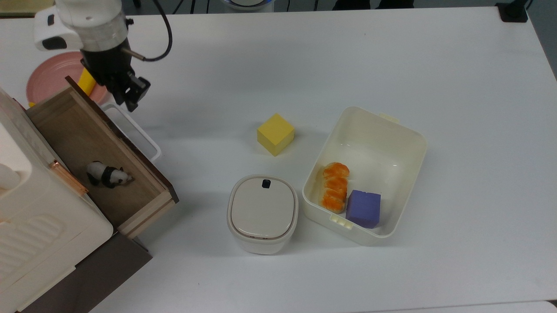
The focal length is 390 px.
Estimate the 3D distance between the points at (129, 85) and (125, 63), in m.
0.070
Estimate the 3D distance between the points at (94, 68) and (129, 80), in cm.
5.7
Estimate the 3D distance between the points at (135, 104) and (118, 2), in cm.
22.9
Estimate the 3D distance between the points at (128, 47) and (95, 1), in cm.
11.4
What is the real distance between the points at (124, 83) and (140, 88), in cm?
3.4
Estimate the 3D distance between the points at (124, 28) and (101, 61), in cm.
6.6
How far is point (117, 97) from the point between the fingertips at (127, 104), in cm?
2.5
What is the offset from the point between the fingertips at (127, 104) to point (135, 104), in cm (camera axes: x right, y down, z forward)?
2.1, 0.4, -1.4
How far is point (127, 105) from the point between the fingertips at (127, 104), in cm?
2.8
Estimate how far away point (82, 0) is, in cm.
49.7
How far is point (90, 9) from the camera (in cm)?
51.5
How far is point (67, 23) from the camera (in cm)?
53.2
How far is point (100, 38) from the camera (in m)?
0.553
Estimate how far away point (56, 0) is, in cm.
50.3
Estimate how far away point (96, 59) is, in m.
0.595
